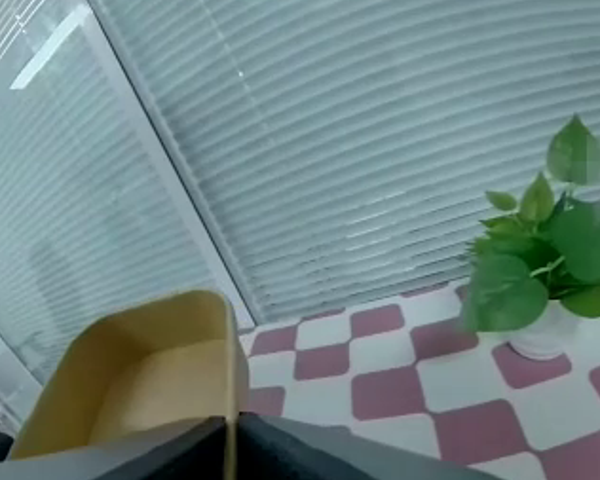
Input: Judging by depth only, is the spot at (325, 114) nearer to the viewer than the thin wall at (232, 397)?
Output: no
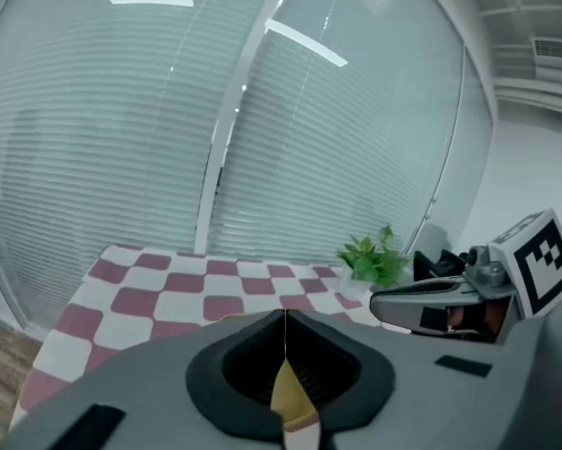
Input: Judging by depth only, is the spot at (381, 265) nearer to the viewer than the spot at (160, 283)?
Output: no
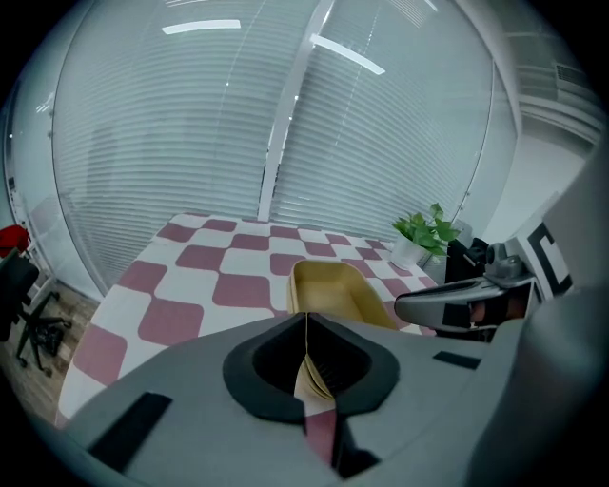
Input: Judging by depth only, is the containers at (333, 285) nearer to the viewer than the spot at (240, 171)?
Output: yes
